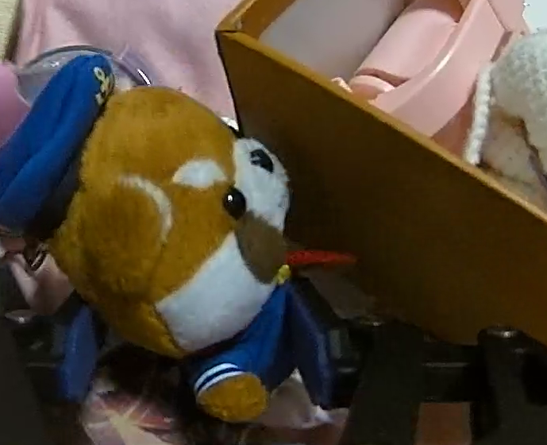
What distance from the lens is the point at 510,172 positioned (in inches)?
7.58

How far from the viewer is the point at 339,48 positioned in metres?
0.196

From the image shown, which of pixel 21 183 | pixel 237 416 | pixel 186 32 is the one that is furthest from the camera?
pixel 186 32

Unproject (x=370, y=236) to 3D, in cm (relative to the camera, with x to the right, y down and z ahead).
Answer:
(3.0, 0.5, 18.1)

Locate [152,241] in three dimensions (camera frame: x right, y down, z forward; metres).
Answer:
(-0.022, 0.004, 0.108)

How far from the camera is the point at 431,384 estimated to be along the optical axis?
0.092 meters

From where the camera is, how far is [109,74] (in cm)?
11.6

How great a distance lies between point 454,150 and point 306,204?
0.054m

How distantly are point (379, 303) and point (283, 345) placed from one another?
0.304 feet

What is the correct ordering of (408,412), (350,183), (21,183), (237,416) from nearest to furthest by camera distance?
(408,412) → (21,183) → (237,416) → (350,183)

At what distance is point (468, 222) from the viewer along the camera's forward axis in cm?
14.0

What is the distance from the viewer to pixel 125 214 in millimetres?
107

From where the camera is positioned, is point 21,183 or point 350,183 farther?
point 350,183

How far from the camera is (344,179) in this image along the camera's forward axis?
166mm

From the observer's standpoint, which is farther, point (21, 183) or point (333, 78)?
point (333, 78)

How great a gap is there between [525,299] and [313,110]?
0.246ft

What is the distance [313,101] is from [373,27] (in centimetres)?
8.1

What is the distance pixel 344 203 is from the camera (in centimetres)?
17.7

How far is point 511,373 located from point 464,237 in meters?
0.071

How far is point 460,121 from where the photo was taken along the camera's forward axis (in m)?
0.195

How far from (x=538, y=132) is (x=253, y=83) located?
92 millimetres

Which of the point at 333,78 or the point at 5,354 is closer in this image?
the point at 5,354

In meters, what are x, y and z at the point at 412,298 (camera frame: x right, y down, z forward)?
(0.047, 0.026, 0.196)
